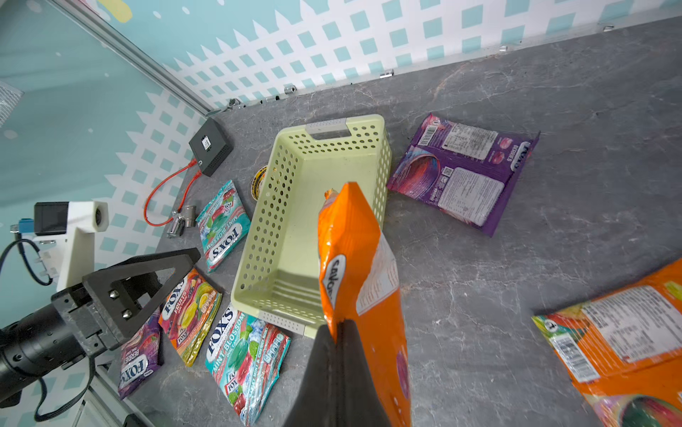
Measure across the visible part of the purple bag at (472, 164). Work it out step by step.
Real span ~ 15.3 cm
Edge pixels: (413, 137), (514, 184)
Apparent span = sqrt((514 - 413)**2 + (184 - 137)**2) = 111 px
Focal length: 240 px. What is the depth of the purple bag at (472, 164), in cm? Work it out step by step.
Depth = focal length * real span / apparent span = 240 * 15.3 / 111 = 33.1 cm
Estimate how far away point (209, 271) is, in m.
0.512
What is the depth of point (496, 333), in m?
0.281
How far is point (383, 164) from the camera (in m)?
0.365
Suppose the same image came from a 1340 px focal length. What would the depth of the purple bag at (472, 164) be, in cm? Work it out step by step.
Depth = focal length * real span / apparent span = 1340 * 15.3 / 111 = 184.7 cm
